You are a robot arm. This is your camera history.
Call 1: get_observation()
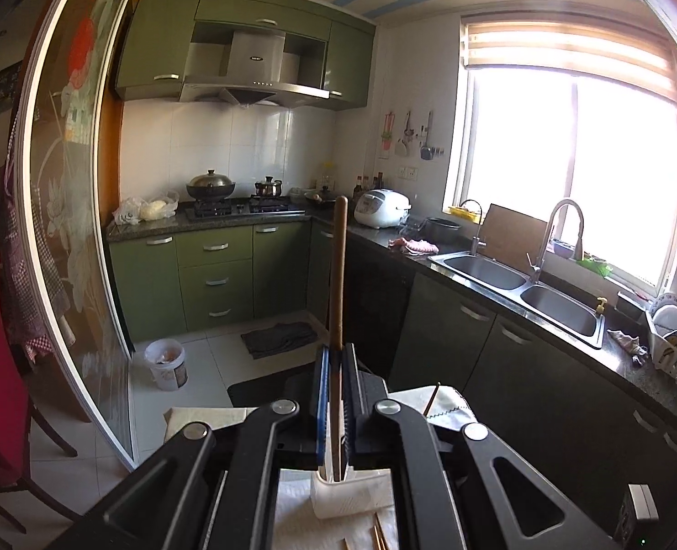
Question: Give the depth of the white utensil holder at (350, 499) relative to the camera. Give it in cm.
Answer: 25.5 centimetres

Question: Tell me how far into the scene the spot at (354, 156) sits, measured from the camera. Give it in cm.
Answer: 208.8 centimetres

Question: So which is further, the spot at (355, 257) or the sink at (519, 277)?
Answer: the spot at (355, 257)

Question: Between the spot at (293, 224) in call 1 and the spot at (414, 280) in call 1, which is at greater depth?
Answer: the spot at (293, 224) in call 1

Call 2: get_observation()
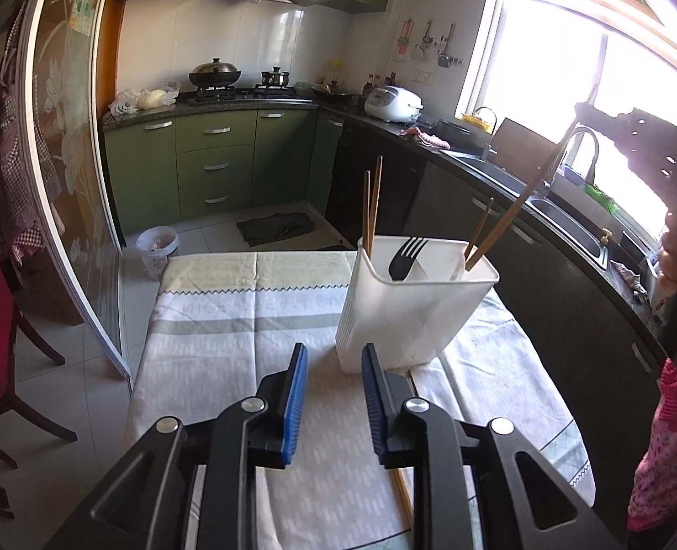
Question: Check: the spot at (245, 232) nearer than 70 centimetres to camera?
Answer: no

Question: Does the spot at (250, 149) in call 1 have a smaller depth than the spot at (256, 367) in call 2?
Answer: no

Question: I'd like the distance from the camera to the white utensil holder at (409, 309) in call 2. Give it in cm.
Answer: 24.5 centimetres

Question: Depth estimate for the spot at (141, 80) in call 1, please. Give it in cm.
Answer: 98.8 centimetres

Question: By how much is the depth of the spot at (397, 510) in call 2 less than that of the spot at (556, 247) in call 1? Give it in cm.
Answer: 86.4 centimetres

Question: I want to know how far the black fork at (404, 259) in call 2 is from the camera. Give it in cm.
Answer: 28.3 centimetres

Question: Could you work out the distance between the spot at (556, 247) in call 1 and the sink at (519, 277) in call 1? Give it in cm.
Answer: 27.3 centimetres

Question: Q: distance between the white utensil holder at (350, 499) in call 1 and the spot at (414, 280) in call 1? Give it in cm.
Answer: 98.7 centimetres

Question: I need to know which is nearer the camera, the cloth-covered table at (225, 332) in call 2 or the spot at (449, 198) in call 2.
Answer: the cloth-covered table at (225, 332) in call 2

